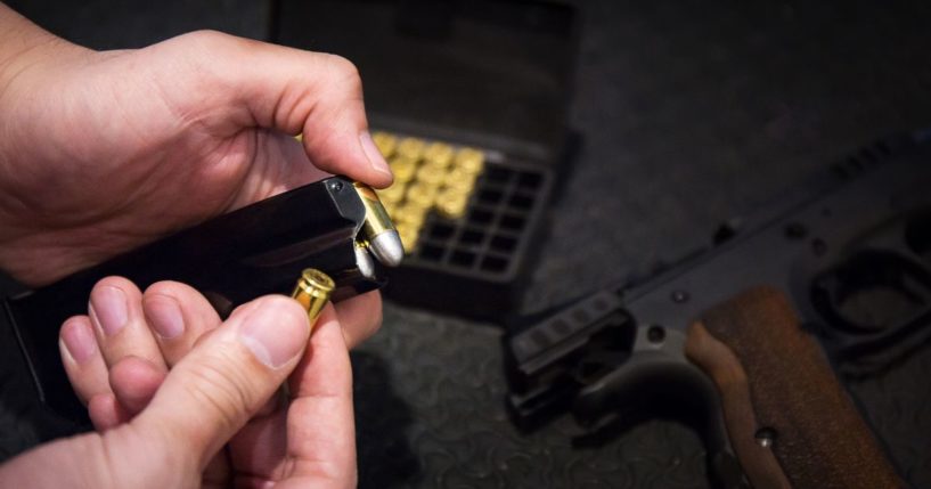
Work out how far the brass shell casing located at 373,213 is from the camera's viewpoint.
A) 18.1cm
B) 35.3cm
C) 135.4cm
D) 69.2cm
Answer: B
Work out how far the cartridge case located at 313,292 is from the camera's viewpoint.
A) 34.5cm
B) 49.4cm
Answer: A
Work out how far the surface at 705,278 is from the camera's viewpoint.
A) 41.8cm
B) 66.1cm
Answer: A
Work out how far the surface at 704,307 is from the camera's viewpoint.
A) 40.9cm
B) 66.0cm
Answer: A
